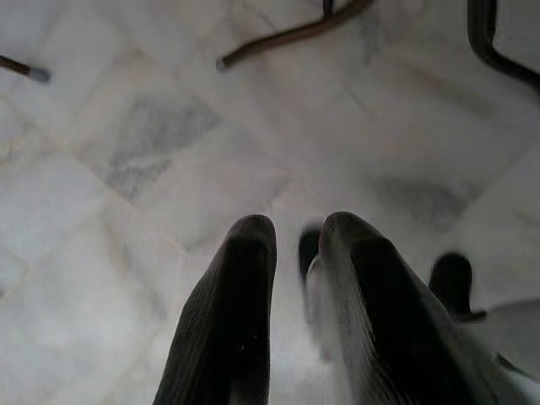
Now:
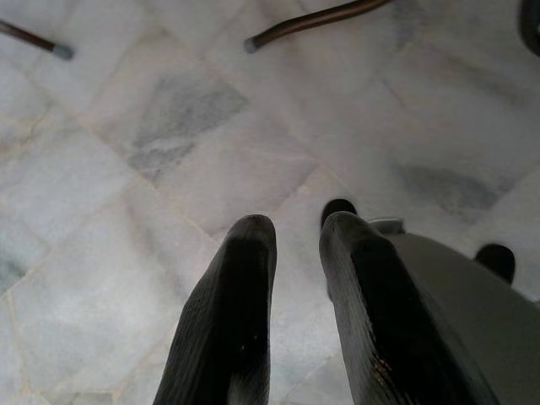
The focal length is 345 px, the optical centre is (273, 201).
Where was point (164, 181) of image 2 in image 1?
[141, 199]
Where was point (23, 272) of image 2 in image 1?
[1, 294]
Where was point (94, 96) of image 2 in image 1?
[70, 117]
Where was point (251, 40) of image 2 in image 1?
[223, 59]
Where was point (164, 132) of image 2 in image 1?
[140, 150]
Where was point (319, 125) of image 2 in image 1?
[291, 139]
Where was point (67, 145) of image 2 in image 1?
[44, 166]
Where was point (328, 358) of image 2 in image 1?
[306, 371]
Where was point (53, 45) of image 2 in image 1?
[29, 70]
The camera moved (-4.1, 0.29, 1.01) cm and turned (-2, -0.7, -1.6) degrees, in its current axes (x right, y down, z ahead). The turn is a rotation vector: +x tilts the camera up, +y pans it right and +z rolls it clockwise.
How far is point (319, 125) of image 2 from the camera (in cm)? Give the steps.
In image 1: (291, 139)
Lens distortion: small
With the camera's turn undone = (291, 139) rotated by (2, 0.7, 1.6) degrees = (297, 127)
Parallax in x = 297 - 319 = -22 px
Pixels from centre = 297 - 273 = 24 px
Depth = (focal length * move right - pixels from centre * move ahead) / parallax = (345 * (-4.1) - 24 * 1.01) / (-22) = (-1414.5 - 24.24) / (-22) = -1438.74 / (-22) = 65.4 cm
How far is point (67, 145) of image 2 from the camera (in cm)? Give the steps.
In image 1: (44, 166)
Lens distortion: small
With the camera's turn undone = (44, 166) rotated by (2, 0.7, 1.6) degrees = (50, 148)
Parallax in x = 50 - 67 = -17 px
Pixels from centre = 50 - 273 = -223 px
Depth = (focal length * move right - pixels from centre * move ahead) / parallax = (345 * (-4.1) - (-223) * 1.01) / (-17) = (-1414.5 - (-225.23)) / (-17) = -1189.27 / (-17) = 70.0 cm
